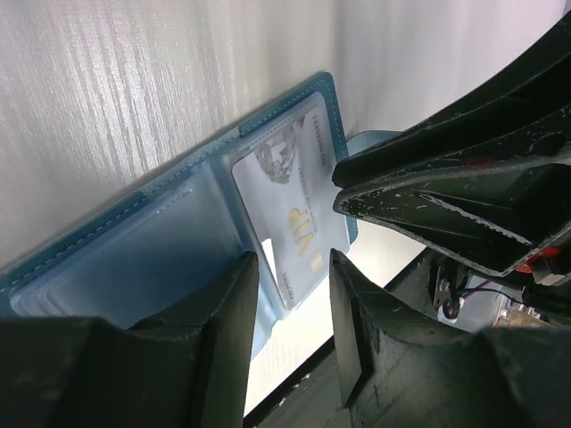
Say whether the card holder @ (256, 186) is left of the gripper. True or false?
true
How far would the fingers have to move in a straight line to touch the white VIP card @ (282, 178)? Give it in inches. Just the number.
1.4
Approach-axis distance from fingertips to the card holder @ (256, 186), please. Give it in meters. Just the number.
0.018
